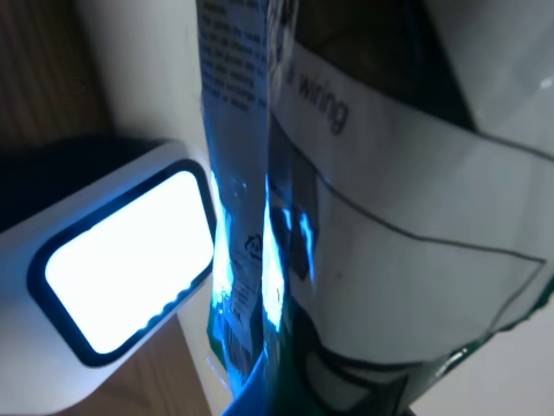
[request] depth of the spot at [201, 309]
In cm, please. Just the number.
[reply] 35.1
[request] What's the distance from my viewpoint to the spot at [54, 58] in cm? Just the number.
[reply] 20.8
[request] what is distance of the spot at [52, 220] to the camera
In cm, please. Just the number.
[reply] 13.6
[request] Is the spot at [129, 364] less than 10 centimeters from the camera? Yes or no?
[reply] no
